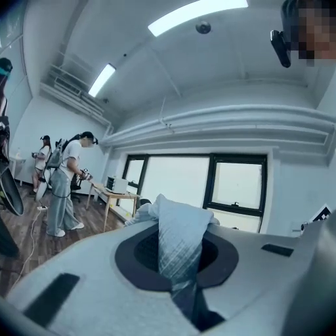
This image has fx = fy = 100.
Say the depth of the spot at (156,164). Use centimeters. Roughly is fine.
241 centimeters
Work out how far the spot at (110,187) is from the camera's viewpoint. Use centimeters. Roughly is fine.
160 centimeters
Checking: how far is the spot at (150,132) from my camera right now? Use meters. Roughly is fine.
1.85 meters
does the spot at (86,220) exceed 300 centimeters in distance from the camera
no
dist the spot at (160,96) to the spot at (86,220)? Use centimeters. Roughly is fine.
334 centimeters
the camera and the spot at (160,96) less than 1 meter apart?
no
